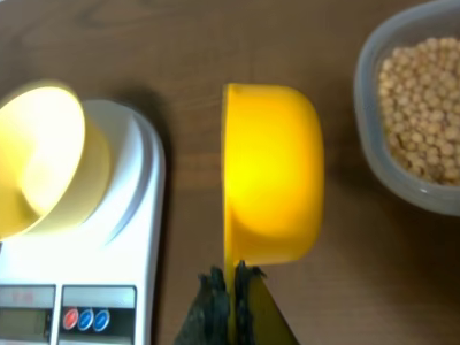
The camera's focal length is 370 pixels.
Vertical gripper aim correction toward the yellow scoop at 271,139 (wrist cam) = up
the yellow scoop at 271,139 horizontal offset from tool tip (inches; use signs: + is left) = -0.6
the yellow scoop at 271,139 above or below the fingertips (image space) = above
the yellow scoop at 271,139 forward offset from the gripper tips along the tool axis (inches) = 1.3
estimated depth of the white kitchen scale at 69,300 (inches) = 10.9
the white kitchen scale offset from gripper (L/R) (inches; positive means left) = 4.5
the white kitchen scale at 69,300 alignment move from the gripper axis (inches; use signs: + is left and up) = [4.5, -5.2]
